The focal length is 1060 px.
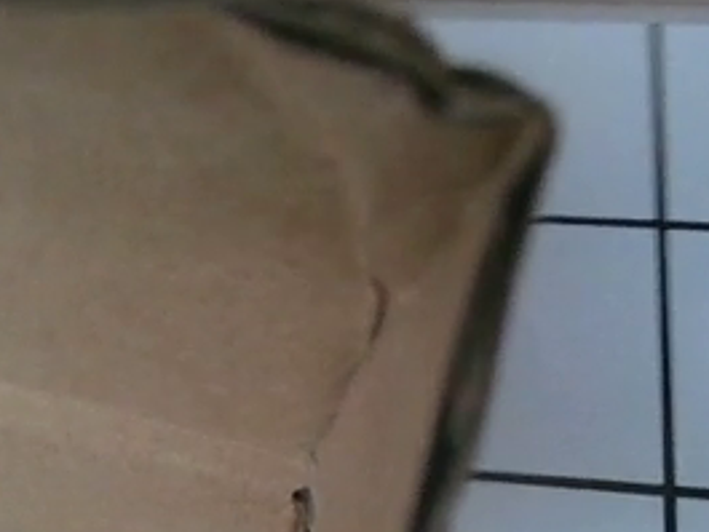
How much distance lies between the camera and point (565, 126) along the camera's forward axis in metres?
0.404

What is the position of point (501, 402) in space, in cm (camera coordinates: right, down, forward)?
(4.6, 4.4, 33.8)

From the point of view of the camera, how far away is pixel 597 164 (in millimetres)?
392

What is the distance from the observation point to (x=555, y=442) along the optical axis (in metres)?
0.329

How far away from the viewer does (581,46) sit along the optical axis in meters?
0.427

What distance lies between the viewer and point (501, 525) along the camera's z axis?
1.029 feet

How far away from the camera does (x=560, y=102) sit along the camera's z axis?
0.410 m

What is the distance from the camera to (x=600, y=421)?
1.091 ft

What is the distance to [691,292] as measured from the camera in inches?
14.12

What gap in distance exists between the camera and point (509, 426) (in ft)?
1.092
